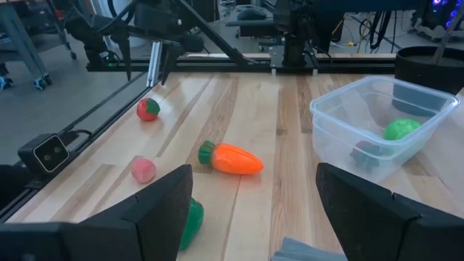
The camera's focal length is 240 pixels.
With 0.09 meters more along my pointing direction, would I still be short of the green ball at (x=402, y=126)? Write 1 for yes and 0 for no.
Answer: 1
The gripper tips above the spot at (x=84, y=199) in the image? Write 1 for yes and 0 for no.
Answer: 1
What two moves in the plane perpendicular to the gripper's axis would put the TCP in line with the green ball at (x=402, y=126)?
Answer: Right by 0.225 meters, down by 0.052 meters
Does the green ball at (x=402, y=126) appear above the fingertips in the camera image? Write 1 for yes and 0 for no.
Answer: 1
